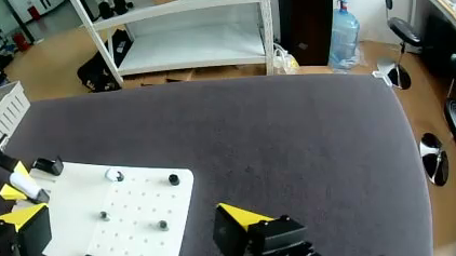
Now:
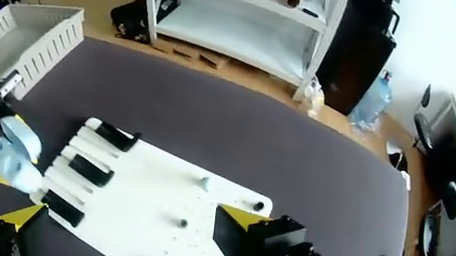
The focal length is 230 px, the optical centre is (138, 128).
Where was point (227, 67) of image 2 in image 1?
[194, 77]
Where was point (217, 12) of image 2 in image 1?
[168, 33]
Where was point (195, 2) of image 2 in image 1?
[145, 33]
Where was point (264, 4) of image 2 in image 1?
[197, 5]
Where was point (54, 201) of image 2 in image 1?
hidden
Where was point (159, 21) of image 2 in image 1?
[119, 64]
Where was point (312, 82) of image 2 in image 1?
[276, 51]
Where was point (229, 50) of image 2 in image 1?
[190, 62]
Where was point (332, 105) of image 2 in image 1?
[308, 63]
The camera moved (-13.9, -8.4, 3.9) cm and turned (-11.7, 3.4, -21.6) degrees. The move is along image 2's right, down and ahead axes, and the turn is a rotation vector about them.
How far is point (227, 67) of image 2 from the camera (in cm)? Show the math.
In image 1: (194, 77)
Lens distortion: too large to triangulate
Estimated depth: about 146.2 cm
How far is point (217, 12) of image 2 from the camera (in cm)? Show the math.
In image 1: (168, 33)
Lens distortion: too large to triangulate
Estimated depth: about 161.0 cm
